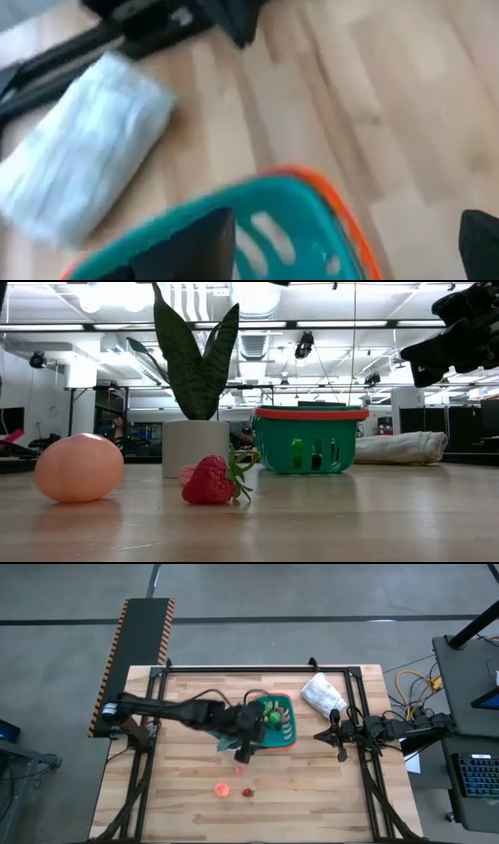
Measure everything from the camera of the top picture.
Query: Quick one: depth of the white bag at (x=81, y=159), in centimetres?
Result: About 44.4 centimetres from the camera.
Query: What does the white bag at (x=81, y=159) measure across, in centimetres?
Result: Roughly 11.7 centimetres.
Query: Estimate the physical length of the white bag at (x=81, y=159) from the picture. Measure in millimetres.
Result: 195 millimetres, roughly.
